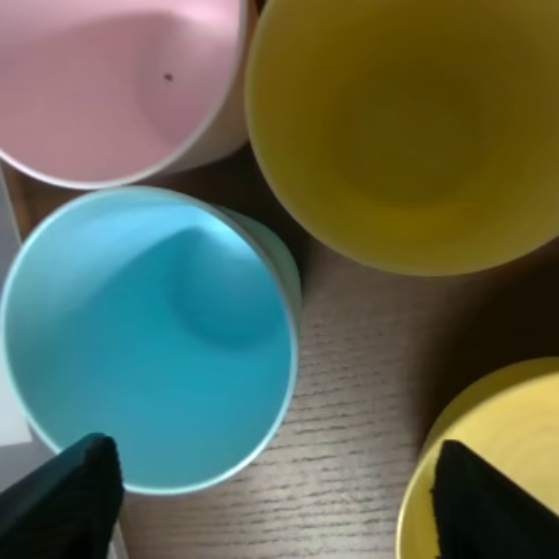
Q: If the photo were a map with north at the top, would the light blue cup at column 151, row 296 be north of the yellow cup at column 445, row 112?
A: no
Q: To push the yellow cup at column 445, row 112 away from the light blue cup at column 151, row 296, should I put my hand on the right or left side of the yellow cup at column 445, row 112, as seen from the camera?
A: left
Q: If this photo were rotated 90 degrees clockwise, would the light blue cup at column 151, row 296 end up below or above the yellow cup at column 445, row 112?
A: above
